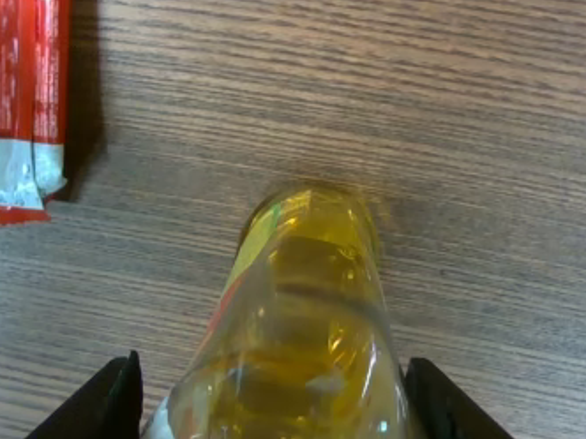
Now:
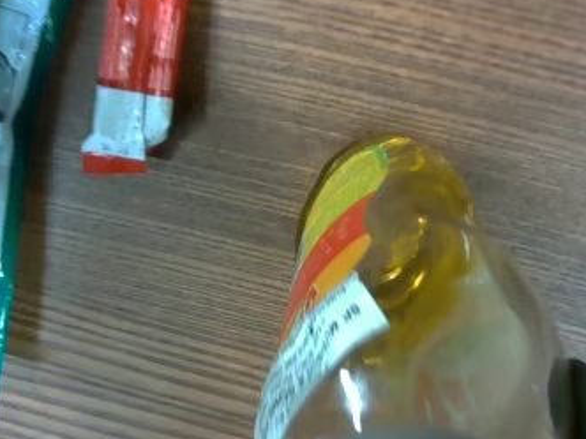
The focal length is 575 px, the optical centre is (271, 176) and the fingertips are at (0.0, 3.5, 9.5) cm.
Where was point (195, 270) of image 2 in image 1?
[117, 313]
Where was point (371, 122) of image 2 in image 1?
[279, 150]
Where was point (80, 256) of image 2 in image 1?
out of view
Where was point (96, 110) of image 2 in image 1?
out of view
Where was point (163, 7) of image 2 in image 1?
[40, 49]
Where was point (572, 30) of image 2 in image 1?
[482, 39]
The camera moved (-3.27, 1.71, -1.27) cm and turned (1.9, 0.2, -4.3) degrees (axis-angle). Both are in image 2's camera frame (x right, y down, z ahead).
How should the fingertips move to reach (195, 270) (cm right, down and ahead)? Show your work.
Same point in image 1: (117, 313)
Lens distortion: small
With the camera's turn undone = (117, 313) rotated by (-1.9, -0.2, 4.3) degrees = (103, 321)
Parallax in x = 103 - 195 = -92 px
Pixels from centre = 103 - 271 = -168 px
Depth = (focal length * move right - pixels from centre * move ahead) / parallax = (575 * (-3.27) - (-168) * (-1.27)) / (-92) = (-1880.25 - 213.36) / (-92) = -2093.61 / (-92) = 22.8 cm
Right of the camera = (x - centre x) * depth / focal length = (195 - 271) * 22.8 / 575 = -3.0 cm
Down from the camera = (y - centre y) * depth / focal length = (270 - 176) * 22.8 / 575 = 3.7 cm
Offset = (right, down, depth) - fingertips = (-3.0, 3.7, 22.8) - (0.0, 3.5, 9.5) = (-3.0, 0.2, 13.3) cm
Between the fingers? no
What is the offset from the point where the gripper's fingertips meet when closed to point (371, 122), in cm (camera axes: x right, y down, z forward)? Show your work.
Same point in image 1: (279, 150)
Lens distortion: small
With the camera's turn undone = (279, 150) rotated by (-1.9, -0.2, 4.3) degrees = (278, 170)
Parallax in x = 278 - 371 = -93 px
Pixels from centre = 278 - 271 = 7 px
Depth = (focal length * move right - pixels from centre * move ahead) / parallax = (575 * (-3.27) - 7 * (-1.27)) / (-93) = (-1880.25 - (-8.89)) / (-93) = -1871.36 / (-93) = 20.1 cm
Right of the camera = (x - centre x) * depth / focal length = (371 - 271) * 20.1 / 575 = 3.5 cm
Down from the camera = (y - centre y) * depth / focal length = (122 - 176) * 20.1 / 575 = -1.9 cm
Offset = (right, down, depth) - fingertips = (3.5, -1.9, 20.1) - (0.0, 3.5, 9.5) = (3.5, -5.4, 10.6) cm
Between the fingers? no
